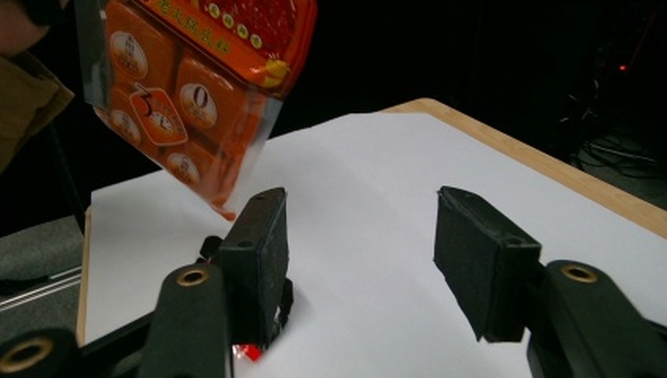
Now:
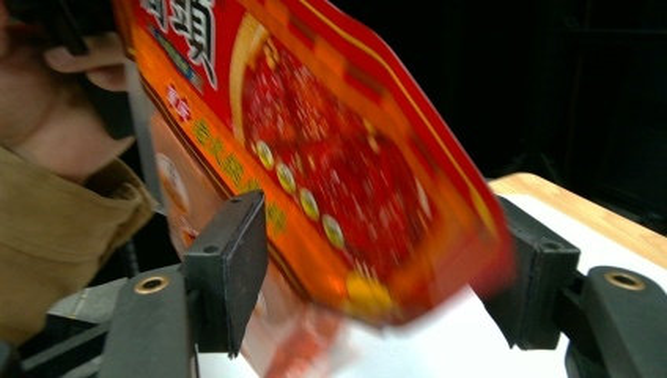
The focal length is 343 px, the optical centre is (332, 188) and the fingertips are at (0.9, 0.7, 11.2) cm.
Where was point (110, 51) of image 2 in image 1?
out of view
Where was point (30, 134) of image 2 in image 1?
out of view
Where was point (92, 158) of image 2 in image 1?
[19, 40]
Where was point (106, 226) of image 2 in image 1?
[29, 105]
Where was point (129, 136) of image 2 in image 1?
[47, 24]
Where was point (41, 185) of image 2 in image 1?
out of view
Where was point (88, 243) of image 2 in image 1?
[13, 119]
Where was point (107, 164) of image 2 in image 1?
[30, 47]
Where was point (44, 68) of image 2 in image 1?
out of view
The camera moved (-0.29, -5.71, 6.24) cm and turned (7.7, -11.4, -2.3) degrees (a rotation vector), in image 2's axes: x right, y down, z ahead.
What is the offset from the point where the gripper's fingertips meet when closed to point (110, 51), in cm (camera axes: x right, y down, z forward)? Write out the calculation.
In image 1: out of view, so can't triangulate
Estimated depth ≈ 19.1 cm
Right of the camera ≈ -12.5 cm
Down from the camera ≈ -7.7 cm
From the fingertips = (right, down, depth) - fingertips = (-12.5, -7.7, 19.1) - (0.9, 0.7, 11.2) = (-13.4, -8.4, 7.9) cm
Between the fingers? no
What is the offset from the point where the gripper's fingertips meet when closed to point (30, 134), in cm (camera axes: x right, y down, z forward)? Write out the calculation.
In image 1: out of view, so can't triangulate
Estimated depth ≈ 21.1 cm
Right of the camera ≈ -18.8 cm
Down from the camera ≈ -3.4 cm
From the fingertips = (right, down, depth) - fingertips = (-18.8, -3.4, 21.1) - (0.9, 0.7, 11.2) = (-19.7, -4.1, 9.9) cm
Between the fingers? no
